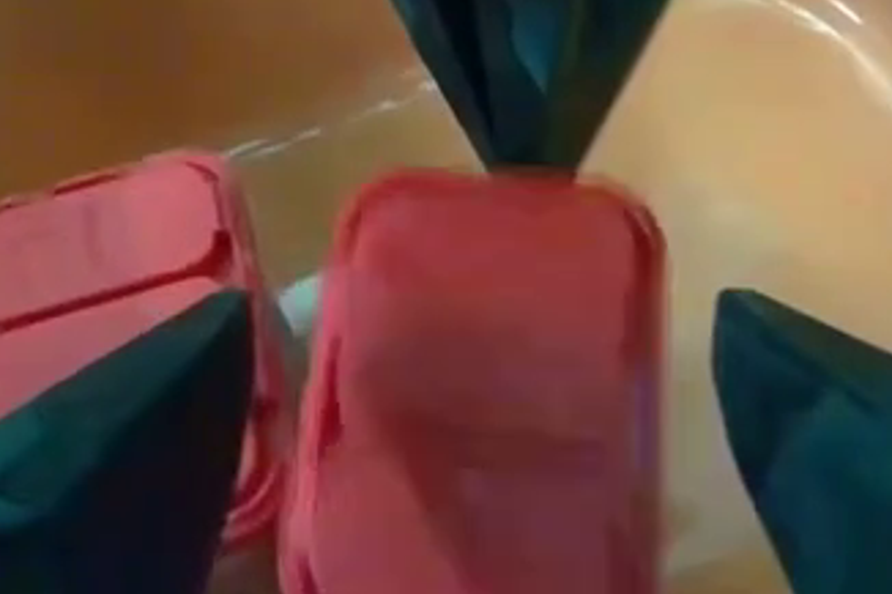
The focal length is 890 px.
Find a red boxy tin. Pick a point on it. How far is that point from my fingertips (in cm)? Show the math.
Where the fingertips would meet: pixel (493, 336), depth ≈ 11.0 cm
Red boxy tin: pixel (469, 557), depth ≈ 10.7 cm
Forward = object depth − fingertip depth = 10.7 − 11.0 = -0.3 cm
Right of the fingertips ≈ -0.3 cm
Down from the fingertips ≈ 2.6 cm
Distance = √(forward² + right² + down²) = √((-0.3)² + (-0.3)² + 2.6²) = 2.6 cm
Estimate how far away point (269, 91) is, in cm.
24.0
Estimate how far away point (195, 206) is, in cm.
13.9
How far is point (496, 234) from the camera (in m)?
0.125
